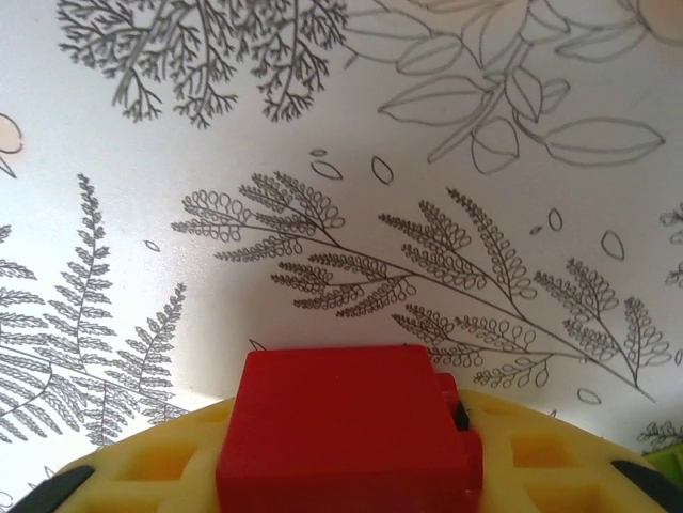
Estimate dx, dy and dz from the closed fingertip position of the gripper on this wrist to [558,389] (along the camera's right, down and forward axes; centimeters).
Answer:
(4.7, -0.5, 0.1)

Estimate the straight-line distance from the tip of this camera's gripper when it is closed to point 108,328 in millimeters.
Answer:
58

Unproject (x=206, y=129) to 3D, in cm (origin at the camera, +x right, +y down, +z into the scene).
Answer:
(-2.5, -2.3, 7.6)

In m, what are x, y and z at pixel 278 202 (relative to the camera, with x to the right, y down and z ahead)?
(-0.013, -0.010, 0.081)

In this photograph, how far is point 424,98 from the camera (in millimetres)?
72

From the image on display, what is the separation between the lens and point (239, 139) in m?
0.08

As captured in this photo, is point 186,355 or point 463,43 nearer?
point 463,43

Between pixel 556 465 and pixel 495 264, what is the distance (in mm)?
36

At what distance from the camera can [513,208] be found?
7.9cm

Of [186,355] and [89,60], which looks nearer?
[89,60]

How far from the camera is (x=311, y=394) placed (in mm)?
77

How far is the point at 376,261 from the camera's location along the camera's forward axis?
0.277 feet

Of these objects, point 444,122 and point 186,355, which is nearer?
point 444,122

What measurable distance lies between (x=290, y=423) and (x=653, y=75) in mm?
85

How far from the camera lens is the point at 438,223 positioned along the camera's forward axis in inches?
3.18

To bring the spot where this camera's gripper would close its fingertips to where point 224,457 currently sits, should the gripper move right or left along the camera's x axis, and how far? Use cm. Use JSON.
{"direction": "left", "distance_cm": 2.0}

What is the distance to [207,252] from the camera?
0.280ft

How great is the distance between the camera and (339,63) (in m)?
0.07

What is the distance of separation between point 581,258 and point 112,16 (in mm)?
96

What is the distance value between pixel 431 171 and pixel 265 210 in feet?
0.11

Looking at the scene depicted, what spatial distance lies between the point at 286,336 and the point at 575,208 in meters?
0.06

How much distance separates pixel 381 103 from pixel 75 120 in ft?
0.19

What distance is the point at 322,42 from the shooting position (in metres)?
0.07

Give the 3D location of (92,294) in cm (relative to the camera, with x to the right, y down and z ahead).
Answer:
(-5.5, 0.8, 9.0)
